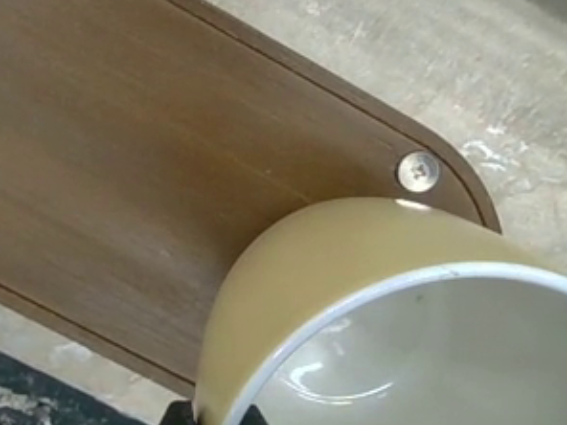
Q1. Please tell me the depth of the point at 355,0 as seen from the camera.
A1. About 9.6 inches

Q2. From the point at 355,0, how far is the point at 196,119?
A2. About 2.4 inches

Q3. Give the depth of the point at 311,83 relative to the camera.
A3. About 8.8 inches

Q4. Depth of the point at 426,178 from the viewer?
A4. About 9.1 inches

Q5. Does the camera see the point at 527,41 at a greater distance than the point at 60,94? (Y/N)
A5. Y

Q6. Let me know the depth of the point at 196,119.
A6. About 8.8 inches

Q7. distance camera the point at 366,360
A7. About 8.6 inches

